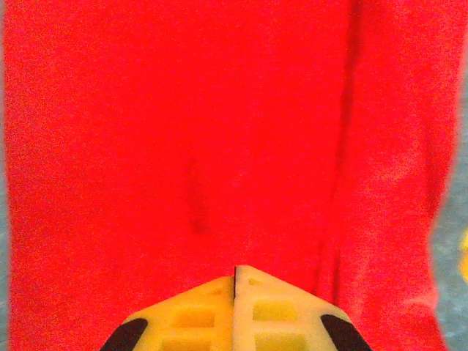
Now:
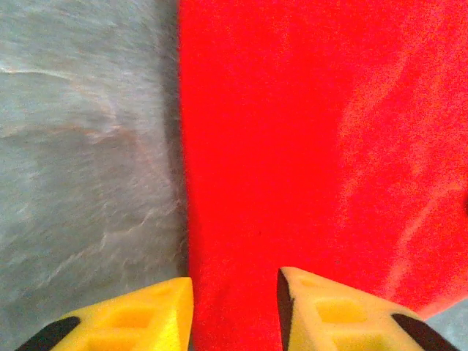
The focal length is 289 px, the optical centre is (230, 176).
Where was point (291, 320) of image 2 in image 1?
on the gripper
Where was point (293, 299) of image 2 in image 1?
on the gripper
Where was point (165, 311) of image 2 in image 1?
on the gripper
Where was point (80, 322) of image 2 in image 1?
on the gripper
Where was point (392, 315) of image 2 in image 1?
on the gripper
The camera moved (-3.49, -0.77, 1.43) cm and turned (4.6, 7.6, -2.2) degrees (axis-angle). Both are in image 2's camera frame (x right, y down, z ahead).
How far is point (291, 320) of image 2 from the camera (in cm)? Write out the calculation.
Same point in image 1: it moves with the camera, so can't triangulate
Depth: about 7.3 cm
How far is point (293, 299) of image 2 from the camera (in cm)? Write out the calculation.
Same point in image 1: it moves with the camera, so can't triangulate
Depth: about 7.2 cm
